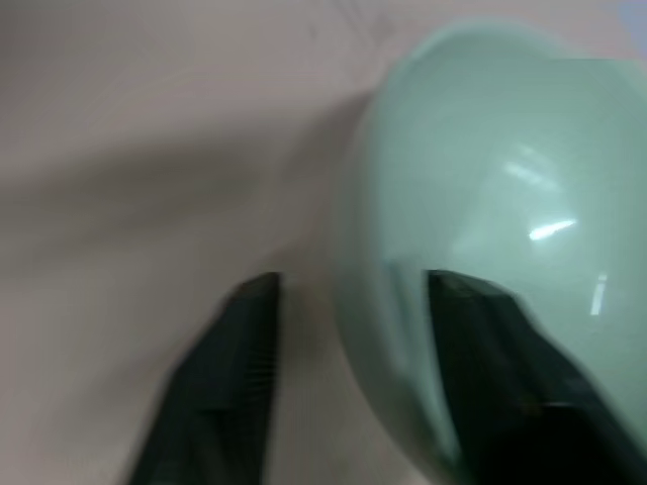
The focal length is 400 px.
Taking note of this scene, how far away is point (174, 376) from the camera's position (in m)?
0.07

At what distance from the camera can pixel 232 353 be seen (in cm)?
6.8

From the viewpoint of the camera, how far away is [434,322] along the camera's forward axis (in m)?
0.09

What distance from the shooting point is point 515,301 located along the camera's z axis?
77 mm

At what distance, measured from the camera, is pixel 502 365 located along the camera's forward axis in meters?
0.07
